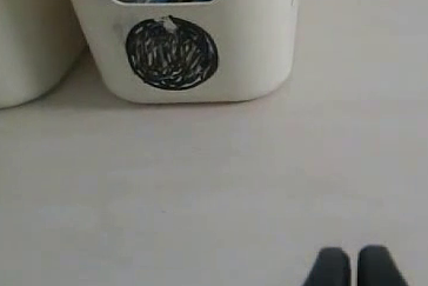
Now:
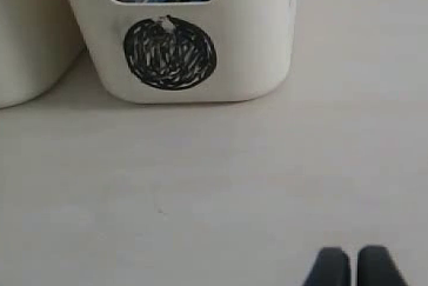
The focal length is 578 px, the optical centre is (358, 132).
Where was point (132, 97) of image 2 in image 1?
[134, 97]
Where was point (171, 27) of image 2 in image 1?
[173, 27]
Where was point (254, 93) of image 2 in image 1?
[256, 93]
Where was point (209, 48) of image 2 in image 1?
[211, 48]
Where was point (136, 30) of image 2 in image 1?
[138, 30]
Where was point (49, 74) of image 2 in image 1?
[52, 74]
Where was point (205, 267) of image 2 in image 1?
[206, 267]
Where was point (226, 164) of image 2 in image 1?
[228, 164]
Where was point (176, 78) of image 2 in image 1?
[178, 78]
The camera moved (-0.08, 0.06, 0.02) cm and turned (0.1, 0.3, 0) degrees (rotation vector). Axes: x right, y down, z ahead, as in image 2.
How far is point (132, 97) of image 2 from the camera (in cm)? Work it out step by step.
Match in image 1: (134, 97)
Lens distortion: small
Without the rotation = (134, 97) rotated by (-0.1, -0.3, 0) degrees = (131, 98)
Parallax in x = 131 - 132 = -1 px, too small to triangulate
Estimated depth ~ 46.4 cm
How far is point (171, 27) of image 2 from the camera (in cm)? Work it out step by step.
Match in image 1: (173, 27)
Lens distortion: small
Without the rotation = (173, 27) rotated by (-0.1, -0.3, 0) degrees = (170, 28)
Parallax in x = 170 - 171 = -1 px, too small to triangulate
Estimated depth ~ 42.2 cm
